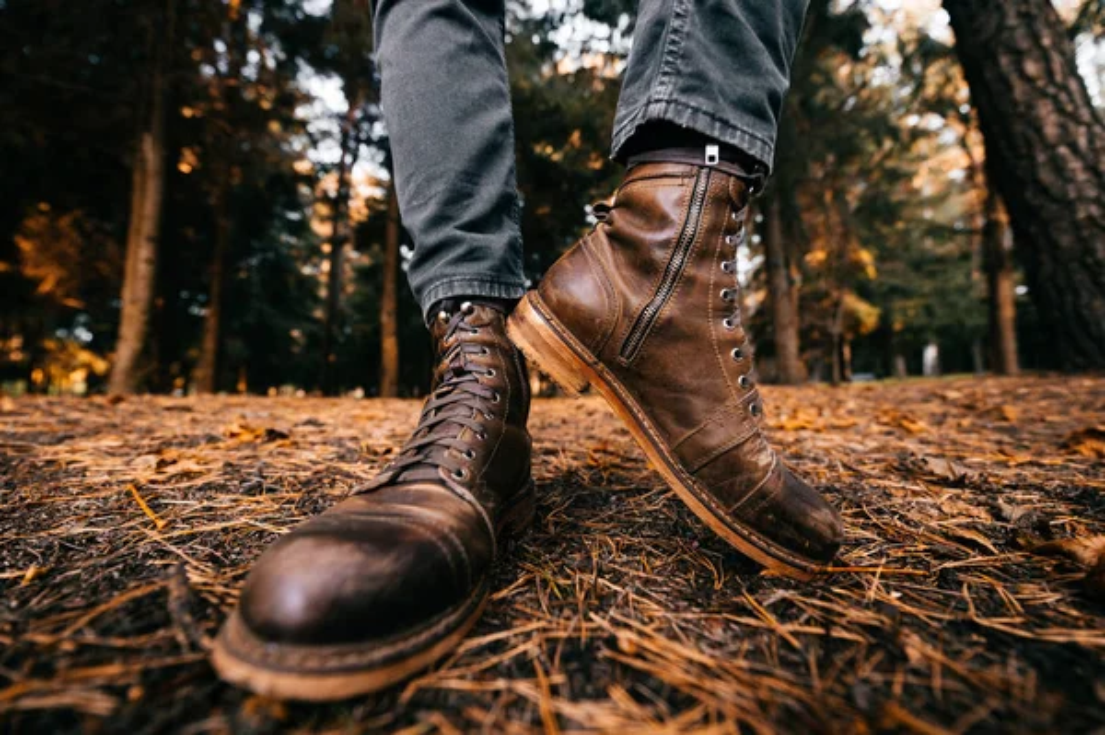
**Let's figure out how wide the brown leather boot at (678,356) is. Reply in plain English.**
The estimated width of the brown leather boot at (678,356) is 131mm.

**How far is the boot toe cap at (354,584) from where the picture was taken? Reply in plain English.**
The estimated depth of the boot toe cap at (354,584) from the camera is 288mm.

**What is the true length of the boot toe cap at (354,584), not its size in pixels? Reply in plain English.**
Taking its longest dimension, the boot toe cap at (354,584) measures about 116mm.

**Measure the boot toe cap at (354,584) to the jeans cuff at (698,126), straight line. Reply in plain English.**
Between the boot toe cap at (354,584) and the jeans cuff at (698,126), the distance is 344mm.

